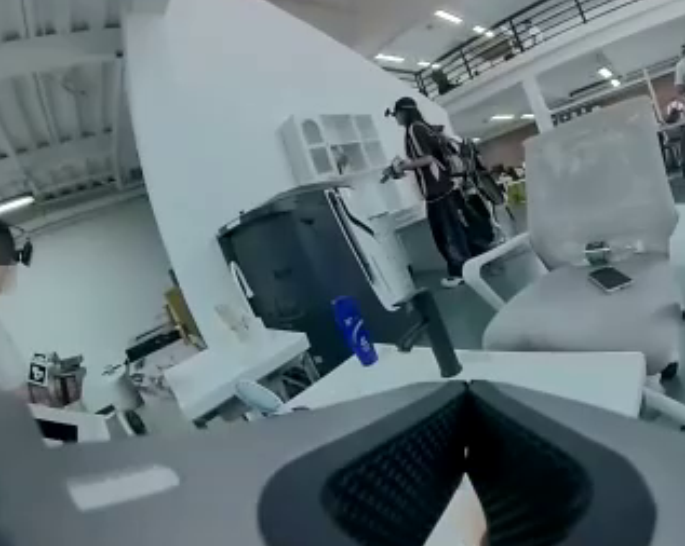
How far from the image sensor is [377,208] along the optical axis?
10.640 ft

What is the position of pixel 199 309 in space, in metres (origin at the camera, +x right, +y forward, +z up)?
(-0.768, 1.853, -0.203)

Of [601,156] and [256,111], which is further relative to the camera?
[256,111]

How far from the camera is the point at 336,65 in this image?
3.359 meters

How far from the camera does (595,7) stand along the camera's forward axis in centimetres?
295.5

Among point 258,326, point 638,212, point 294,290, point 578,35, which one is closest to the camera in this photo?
point 638,212

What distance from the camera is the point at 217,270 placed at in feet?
6.172

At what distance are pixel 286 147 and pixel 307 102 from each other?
581mm

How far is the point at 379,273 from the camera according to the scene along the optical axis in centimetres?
181.5

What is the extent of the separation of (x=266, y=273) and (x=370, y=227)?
2.024ft

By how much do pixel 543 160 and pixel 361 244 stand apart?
109.4 centimetres

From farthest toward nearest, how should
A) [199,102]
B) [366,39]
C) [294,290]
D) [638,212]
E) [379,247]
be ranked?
1. [366,39]
2. [199,102]
3. [379,247]
4. [294,290]
5. [638,212]

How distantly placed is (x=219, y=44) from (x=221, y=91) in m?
0.492

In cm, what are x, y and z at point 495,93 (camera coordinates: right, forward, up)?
(261.7, 493.3, 330.2)

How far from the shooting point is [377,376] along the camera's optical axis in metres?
0.736

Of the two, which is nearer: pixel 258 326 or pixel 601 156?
pixel 601 156

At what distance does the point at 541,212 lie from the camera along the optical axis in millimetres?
858

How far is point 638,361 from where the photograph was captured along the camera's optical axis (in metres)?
0.330

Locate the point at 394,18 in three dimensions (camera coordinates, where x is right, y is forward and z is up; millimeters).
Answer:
(722, 5872, 5484)

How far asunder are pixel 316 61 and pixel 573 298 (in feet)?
11.788

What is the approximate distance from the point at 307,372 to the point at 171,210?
3.928 ft

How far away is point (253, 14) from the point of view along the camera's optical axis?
281.1 centimetres

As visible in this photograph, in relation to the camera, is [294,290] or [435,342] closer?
[435,342]
